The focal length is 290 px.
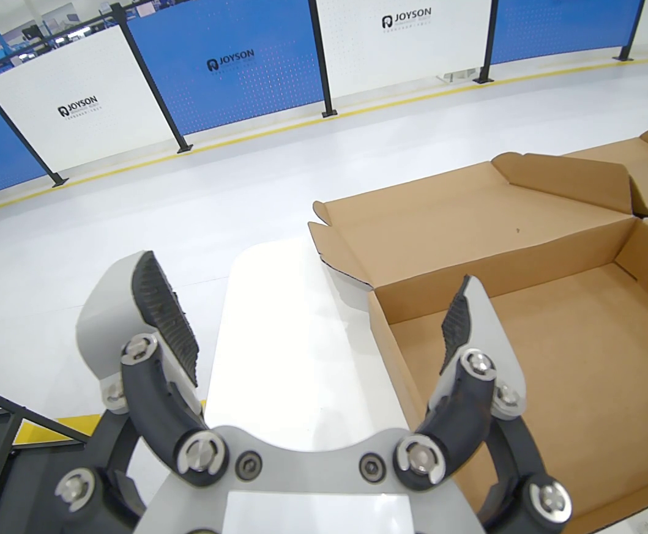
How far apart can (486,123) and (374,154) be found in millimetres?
853

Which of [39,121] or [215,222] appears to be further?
[39,121]

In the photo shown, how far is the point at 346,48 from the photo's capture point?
238.3 centimetres

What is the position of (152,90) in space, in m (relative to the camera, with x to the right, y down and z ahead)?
(-1.498, -1.551, 2.388)

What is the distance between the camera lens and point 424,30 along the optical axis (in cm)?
234.7

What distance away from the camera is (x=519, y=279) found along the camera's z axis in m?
0.338

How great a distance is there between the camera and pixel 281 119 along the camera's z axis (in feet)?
8.921

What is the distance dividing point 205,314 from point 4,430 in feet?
2.435

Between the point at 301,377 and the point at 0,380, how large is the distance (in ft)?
5.516

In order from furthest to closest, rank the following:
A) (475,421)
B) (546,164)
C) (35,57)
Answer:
(35,57) → (546,164) → (475,421)

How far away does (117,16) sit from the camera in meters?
2.010

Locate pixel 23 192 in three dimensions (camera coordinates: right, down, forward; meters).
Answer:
(-2.955, -0.728, 2.550)

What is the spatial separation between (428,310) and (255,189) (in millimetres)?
1804

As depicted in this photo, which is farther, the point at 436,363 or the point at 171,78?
the point at 171,78

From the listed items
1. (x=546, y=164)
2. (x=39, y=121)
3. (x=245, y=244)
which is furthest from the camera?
(x=39, y=121)

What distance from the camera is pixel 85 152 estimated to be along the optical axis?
255.4 centimetres

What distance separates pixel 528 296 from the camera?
0.337 meters

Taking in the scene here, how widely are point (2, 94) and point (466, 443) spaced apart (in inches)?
146.13

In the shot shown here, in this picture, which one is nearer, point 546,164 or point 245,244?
point 546,164

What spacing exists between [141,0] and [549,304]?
3.242m

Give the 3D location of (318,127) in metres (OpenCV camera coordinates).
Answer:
(-0.046, -1.201, 2.489)

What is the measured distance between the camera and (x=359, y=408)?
27.6 centimetres

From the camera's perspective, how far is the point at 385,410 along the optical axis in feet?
0.888
